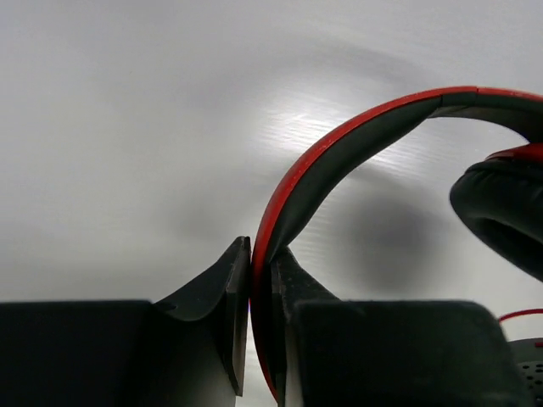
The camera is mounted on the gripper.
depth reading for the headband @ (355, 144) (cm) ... 12
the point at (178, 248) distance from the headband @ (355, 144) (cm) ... 14
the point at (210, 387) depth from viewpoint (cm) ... 6
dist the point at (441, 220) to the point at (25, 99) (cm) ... 29
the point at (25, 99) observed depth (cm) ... 20
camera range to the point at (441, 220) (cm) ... 25
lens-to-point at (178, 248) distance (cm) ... 21
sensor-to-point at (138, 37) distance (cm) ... 21
